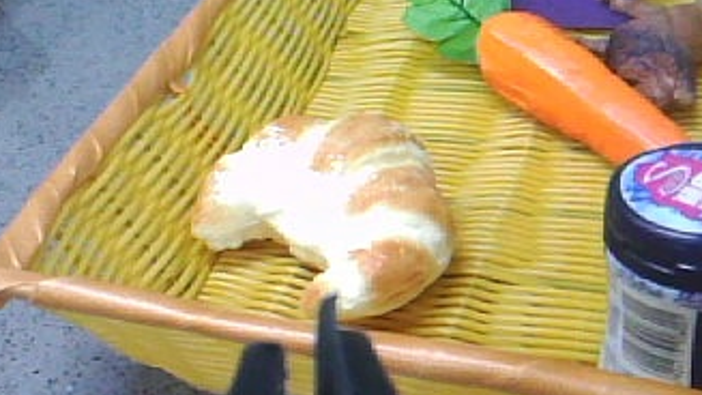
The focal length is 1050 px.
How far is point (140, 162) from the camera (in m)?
0.393
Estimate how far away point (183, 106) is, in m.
0.432
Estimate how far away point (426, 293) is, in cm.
37.9
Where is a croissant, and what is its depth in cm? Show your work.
Pixel: (335, 187)
Opposite edges: (245, 144), (438, 276)
Size in the image = sqrt((438 - 245)^2 + (276 - 144)^2) = 234 px
Actual size ≈ 8.9 cm
Distance = focal length * actual size / size in the image = 1050 * 8.9 / 234 = 39.9 cm
